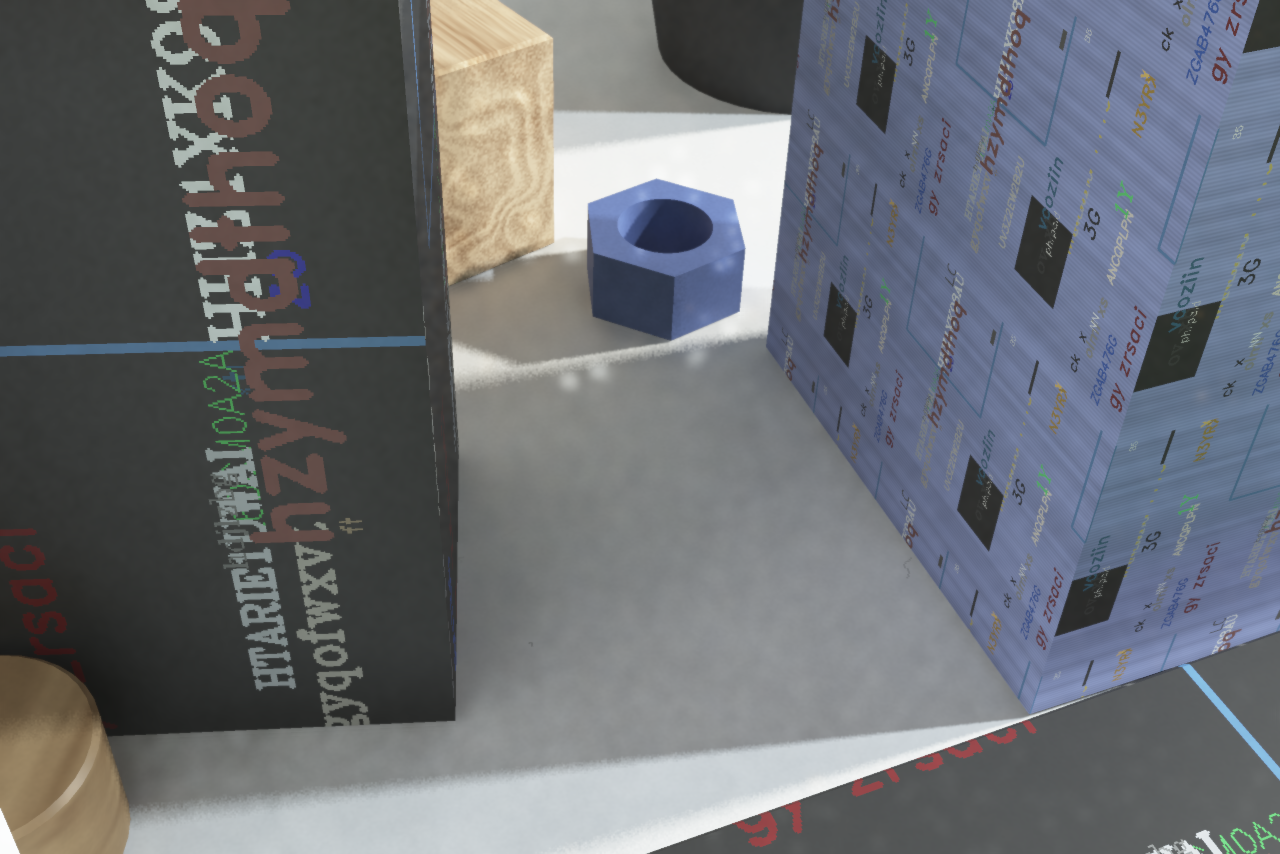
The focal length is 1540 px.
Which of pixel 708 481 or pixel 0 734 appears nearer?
pixel 0 734

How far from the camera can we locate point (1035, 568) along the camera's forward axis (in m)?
0.241

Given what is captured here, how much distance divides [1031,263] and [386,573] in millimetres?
104

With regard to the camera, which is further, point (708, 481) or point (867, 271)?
point (708, 481)

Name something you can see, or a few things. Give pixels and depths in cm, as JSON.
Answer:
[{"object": "nut", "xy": [664, 280], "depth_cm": 31.6}]

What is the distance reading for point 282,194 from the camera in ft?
0.591

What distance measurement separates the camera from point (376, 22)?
0.167 metres

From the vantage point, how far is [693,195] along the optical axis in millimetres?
337

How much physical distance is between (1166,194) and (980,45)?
0.044 meters

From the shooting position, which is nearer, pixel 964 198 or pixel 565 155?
pixel 964 198

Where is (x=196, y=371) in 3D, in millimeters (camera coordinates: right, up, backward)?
(-57, 7, -197)

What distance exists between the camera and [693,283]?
31.9 centimetres

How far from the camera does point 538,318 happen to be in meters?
0.330

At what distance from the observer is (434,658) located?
0.238 metres

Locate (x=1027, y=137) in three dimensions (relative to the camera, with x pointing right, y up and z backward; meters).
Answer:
(0.055, 0.041, -0.217)

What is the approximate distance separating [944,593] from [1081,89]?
10.2cm

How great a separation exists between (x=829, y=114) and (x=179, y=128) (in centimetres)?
13.2

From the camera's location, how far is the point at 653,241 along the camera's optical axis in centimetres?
34.2
